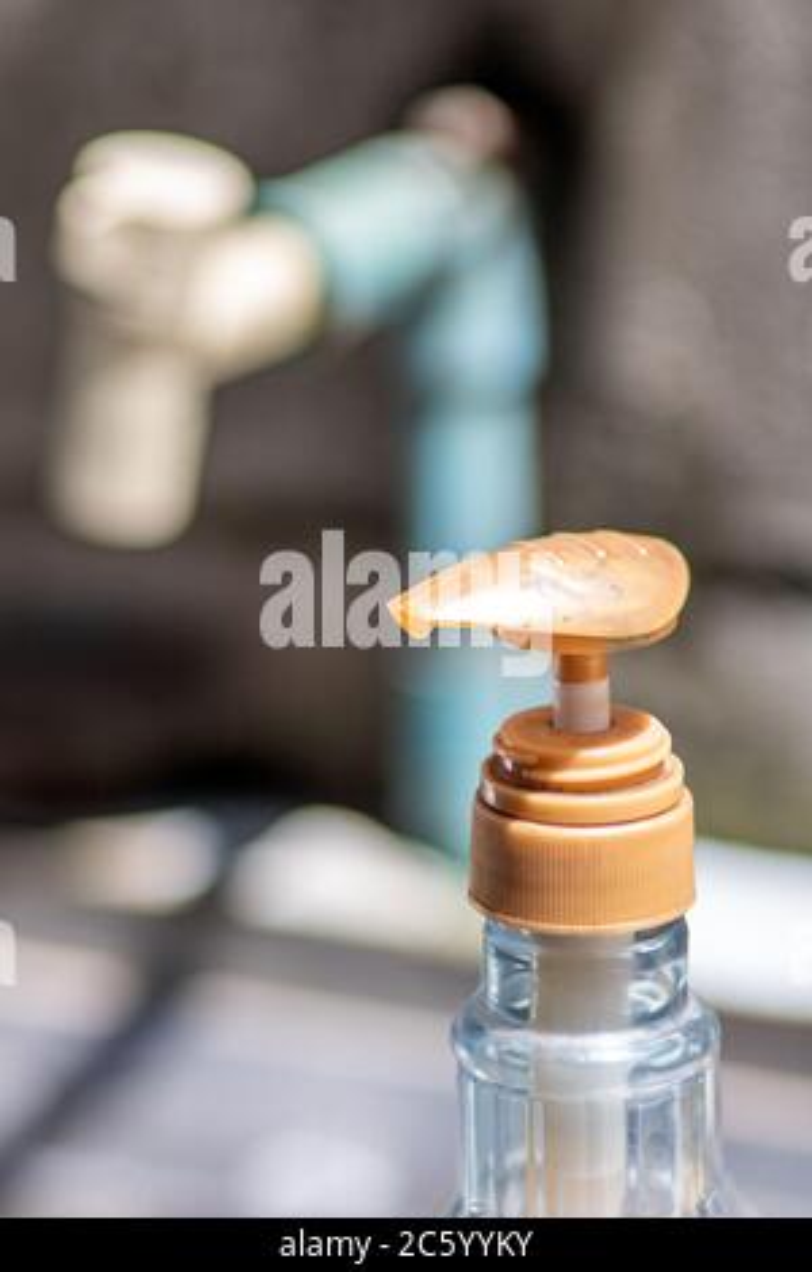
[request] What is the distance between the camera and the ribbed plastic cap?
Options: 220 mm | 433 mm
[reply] 433 mm
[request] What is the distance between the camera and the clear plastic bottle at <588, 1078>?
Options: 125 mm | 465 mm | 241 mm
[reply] 465 mm
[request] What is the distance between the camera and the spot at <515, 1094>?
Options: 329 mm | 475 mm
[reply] 475 mm
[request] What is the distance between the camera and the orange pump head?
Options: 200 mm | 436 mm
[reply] 436 mm
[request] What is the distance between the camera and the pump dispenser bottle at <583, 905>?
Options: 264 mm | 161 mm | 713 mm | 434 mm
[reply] 434 mm
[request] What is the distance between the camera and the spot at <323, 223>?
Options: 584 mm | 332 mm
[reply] 584 mm
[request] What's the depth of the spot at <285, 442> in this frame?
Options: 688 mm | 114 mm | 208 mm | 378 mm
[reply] 688 mm
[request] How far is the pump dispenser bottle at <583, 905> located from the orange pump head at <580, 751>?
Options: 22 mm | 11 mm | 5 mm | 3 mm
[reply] 22 mm
